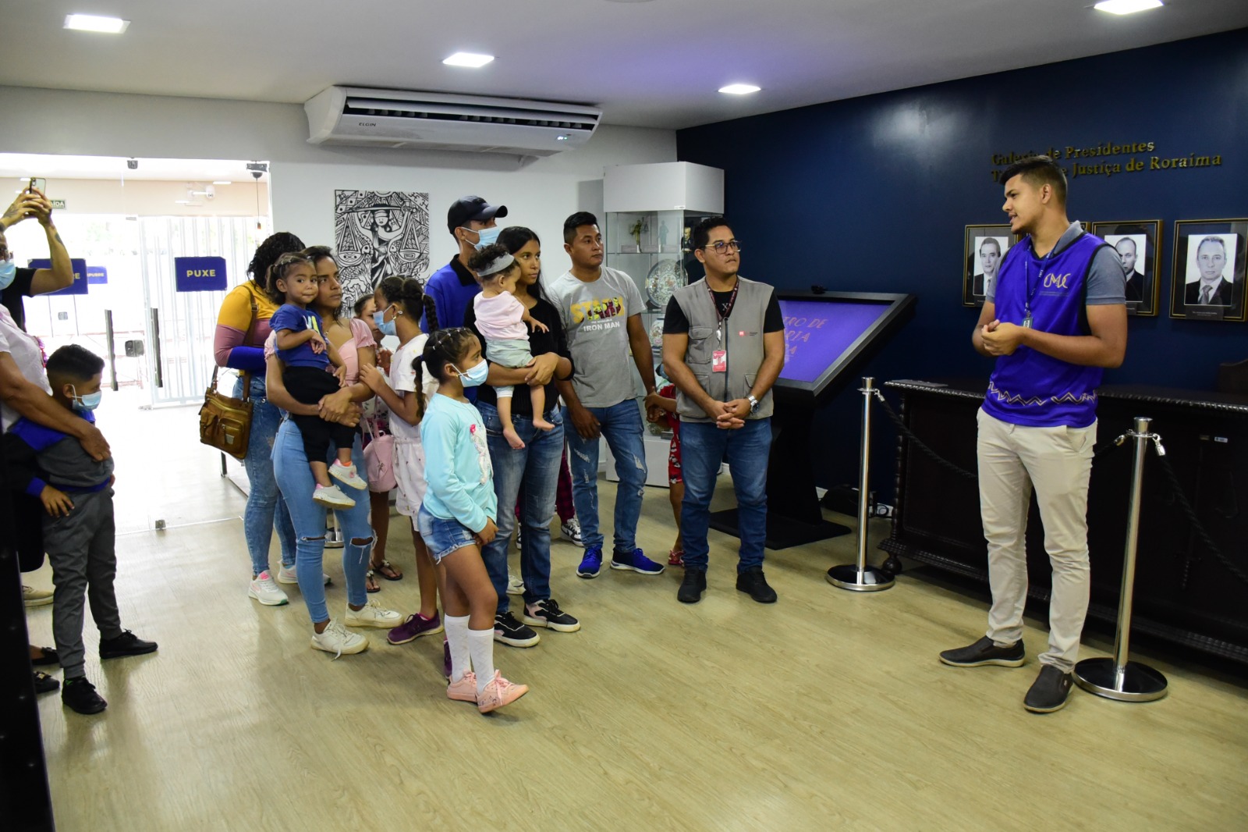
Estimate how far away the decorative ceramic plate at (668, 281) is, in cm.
641.0
